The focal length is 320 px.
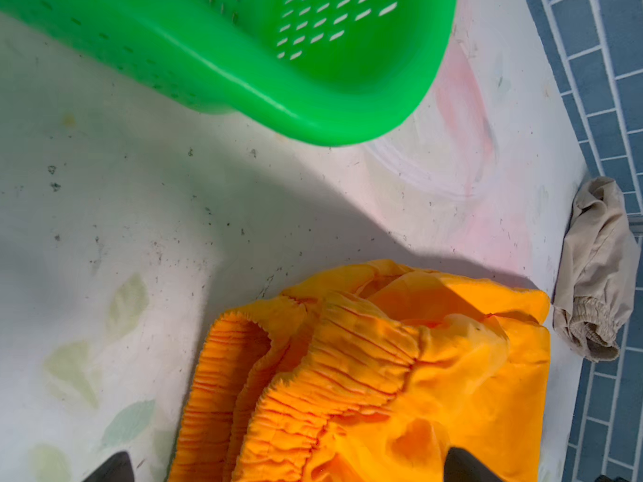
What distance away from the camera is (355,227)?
0.801 ft

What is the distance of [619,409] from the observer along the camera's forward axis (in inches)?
26.61

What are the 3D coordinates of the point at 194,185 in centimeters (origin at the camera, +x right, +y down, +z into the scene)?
(-6.7, -2.6, 16.2)

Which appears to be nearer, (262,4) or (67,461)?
(67,461)

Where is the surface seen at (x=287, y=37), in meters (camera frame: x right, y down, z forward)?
(-0.019, -0.097, 0.174)

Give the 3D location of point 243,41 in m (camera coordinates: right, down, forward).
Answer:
(-0.019, -0.043, 0.078)

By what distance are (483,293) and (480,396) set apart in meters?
0.113

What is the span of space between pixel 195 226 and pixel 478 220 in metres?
0.324

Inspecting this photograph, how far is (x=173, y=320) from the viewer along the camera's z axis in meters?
0.152

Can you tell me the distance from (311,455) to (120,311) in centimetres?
10.5

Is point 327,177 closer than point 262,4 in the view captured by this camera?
No

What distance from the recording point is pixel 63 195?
0.407 ft

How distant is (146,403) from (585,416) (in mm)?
896

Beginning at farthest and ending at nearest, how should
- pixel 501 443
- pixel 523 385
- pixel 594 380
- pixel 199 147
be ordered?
1. pixel 594 380
2. pixel 523 385
3. pixel 501 443
4. pixel 199 147

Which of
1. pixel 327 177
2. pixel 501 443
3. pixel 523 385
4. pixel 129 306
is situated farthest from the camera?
pixel 523 385

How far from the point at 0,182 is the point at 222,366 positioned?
0.388 feet

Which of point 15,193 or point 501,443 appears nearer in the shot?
point 15,193

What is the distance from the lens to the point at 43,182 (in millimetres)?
120

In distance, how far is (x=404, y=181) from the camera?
0.286 meters

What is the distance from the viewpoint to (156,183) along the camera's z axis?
0.489 ft

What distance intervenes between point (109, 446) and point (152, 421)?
20mm

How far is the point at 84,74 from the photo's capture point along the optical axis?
0.431ft

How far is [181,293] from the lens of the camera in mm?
155
